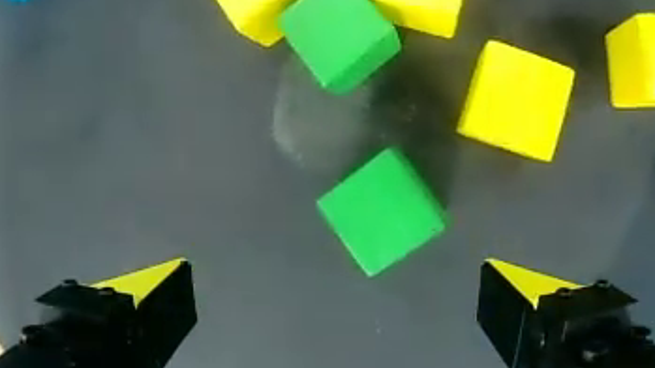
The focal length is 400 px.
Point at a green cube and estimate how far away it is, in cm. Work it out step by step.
Position in the image: (336, 30)
Endpoints: (303, 63), (374, 4)
Apparent size = sqrt((374 - 303)**2 + (63 - 4)**2) = 92 px
Physical size ~ 2.9 cm
Distance = focal length * physical size / apparent size = 400 * 2.9 / 92 = 12.6 cm
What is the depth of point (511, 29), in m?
0.137
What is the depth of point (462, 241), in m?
0.139
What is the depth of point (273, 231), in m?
0.156
